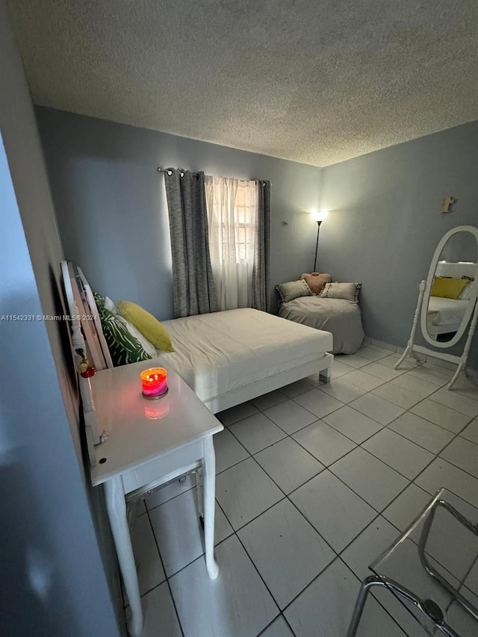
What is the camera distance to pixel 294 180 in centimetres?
342

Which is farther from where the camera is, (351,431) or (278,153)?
(278,153)

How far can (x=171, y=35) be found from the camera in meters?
1.28

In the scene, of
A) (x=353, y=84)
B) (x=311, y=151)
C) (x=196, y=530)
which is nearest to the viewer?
(x=196, y=530)

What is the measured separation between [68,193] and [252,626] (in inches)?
120

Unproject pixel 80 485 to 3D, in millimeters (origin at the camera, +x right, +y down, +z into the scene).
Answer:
(-365, 384, 556)

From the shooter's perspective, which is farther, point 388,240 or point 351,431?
point 388,240

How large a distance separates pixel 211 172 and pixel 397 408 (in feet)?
10.1

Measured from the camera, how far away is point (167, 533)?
118 cm

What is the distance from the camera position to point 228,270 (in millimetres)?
3064

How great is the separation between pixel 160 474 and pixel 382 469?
1.43m

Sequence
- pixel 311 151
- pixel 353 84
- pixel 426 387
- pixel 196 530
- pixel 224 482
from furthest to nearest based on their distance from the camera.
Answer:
pixel 311 151, pixel 426 387, pixel 353 84, pixel 224 482, pixel 196 530

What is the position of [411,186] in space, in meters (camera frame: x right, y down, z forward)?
(1.97, -1.51, 2.75)

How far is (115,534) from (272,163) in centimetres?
374

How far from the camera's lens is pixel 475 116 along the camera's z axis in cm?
219

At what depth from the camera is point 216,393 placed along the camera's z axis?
67.6 inches

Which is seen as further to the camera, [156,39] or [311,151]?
[311,151]

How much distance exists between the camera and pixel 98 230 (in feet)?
7.70

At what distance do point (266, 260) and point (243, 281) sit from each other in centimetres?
43

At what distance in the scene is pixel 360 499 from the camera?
1.33 m

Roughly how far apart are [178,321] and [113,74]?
1.93 m

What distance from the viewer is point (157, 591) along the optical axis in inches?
38.3

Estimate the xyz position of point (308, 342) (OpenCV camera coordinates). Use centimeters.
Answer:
(60, 21, 211)
